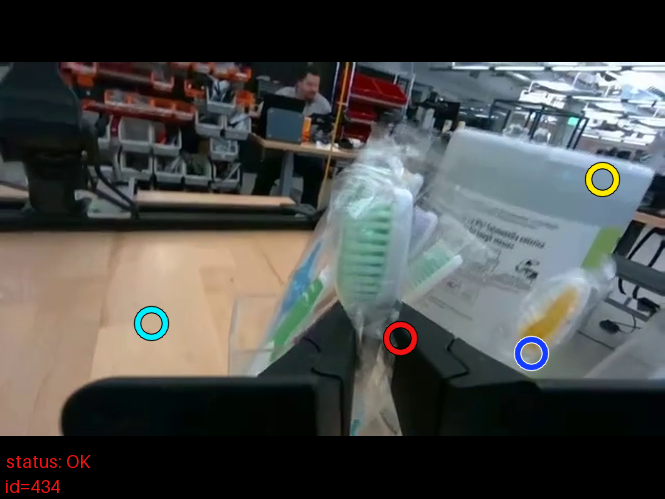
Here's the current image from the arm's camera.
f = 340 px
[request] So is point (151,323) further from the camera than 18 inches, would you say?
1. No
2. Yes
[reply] 1
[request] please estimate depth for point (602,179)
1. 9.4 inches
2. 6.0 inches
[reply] 2
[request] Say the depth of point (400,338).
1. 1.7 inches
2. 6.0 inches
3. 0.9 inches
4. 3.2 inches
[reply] 4
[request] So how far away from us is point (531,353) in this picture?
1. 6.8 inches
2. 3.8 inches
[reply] 1
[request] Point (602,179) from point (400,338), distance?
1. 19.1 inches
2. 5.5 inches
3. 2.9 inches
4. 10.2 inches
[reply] 2
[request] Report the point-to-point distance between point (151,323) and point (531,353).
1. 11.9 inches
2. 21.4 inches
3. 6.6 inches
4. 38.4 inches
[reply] 1
